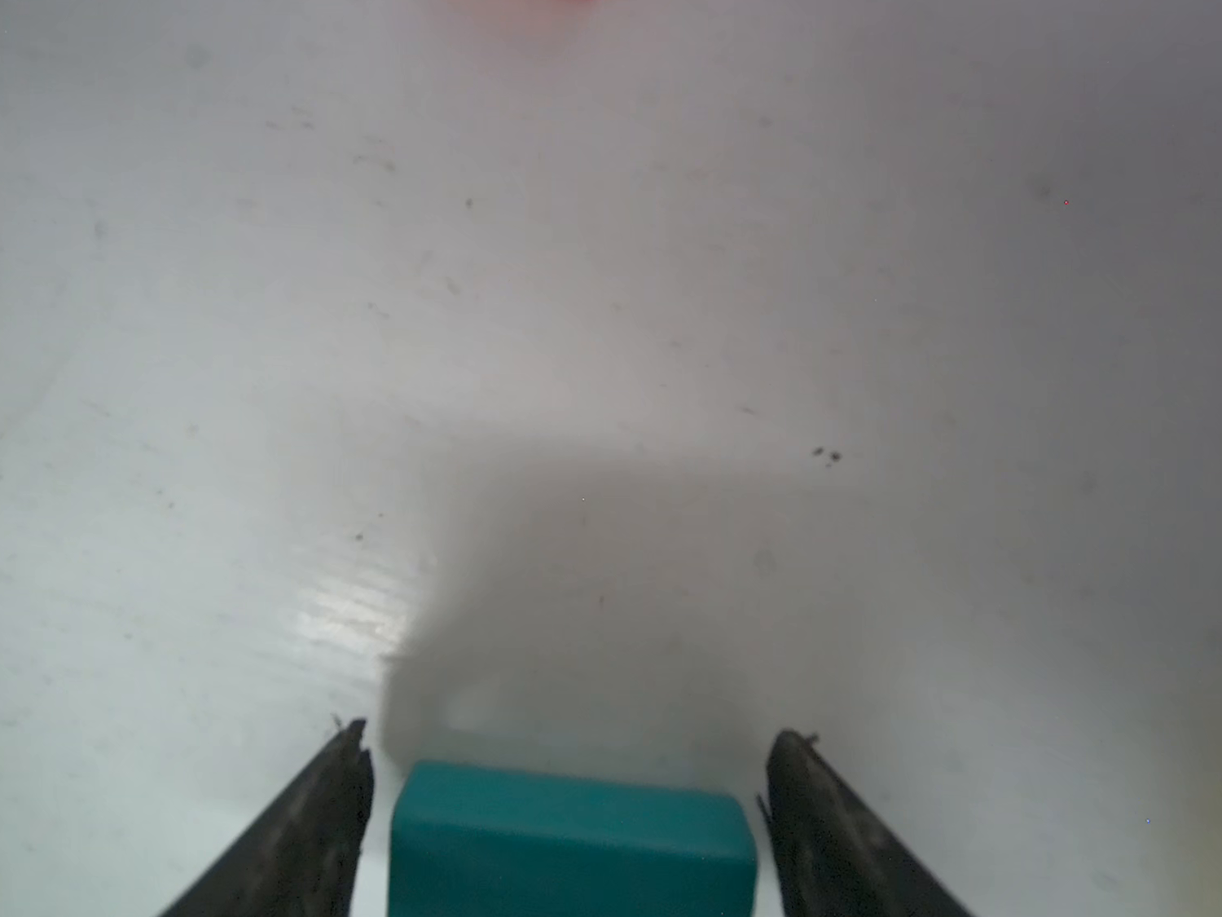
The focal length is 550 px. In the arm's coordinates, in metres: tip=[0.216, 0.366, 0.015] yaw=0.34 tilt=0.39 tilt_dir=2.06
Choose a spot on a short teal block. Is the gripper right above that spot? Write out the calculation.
Short teal block: pixel (573, 853)
Where the gripper would land: (580, 767)
Error right in the image: about 0.000 m
Error up in the image: about -0.004 m
Image right, in the arm's axes = (cos(yaw), sin(yaw)) = (cos(0.34), sin(0.34)) = (0.943, 0.333)
Image up, in the arm's axes = (-sin(yaw), cos(yaw)) = (-0.333, 0.943)
Move = error right * image right + error up * image up = 0.000 * (0.943, 0.333) + (-0.004) * (-0.333, 0.943) = (0.001, -0.004) m
New position = tip + move = (0.216, 0.366) + (0.001, -0.004) = (0.217, 0.362) m
Distance to move = sqrt(0.001^2 + (-0.004)^2) = 0.004 m
Lined up (within 0.02 m)? 0.004 < 0.02, so yes
